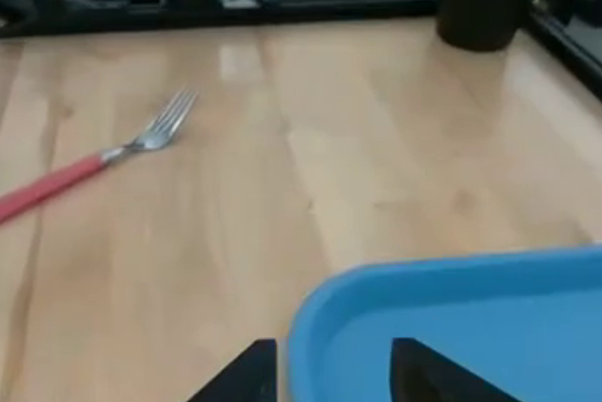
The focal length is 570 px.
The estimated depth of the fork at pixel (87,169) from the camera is 413 millimetres.
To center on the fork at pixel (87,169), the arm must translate left.
